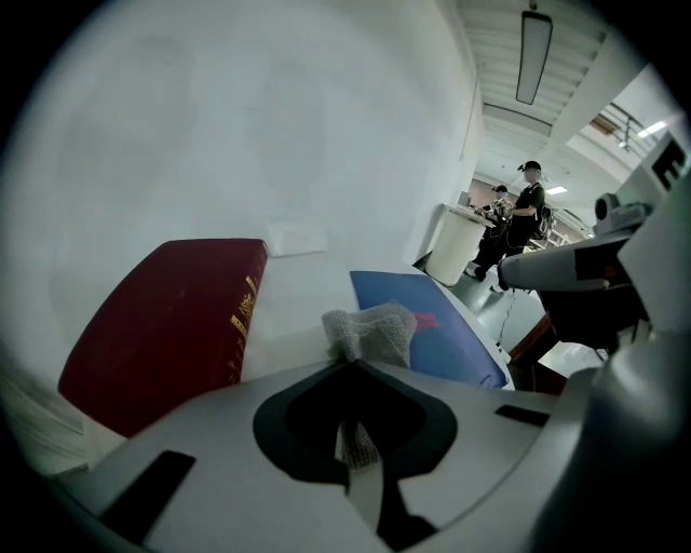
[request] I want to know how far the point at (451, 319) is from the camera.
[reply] 20.2 cm
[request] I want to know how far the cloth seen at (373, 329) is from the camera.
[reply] 12.2 cm
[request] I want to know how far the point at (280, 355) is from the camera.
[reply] 12.9 cm
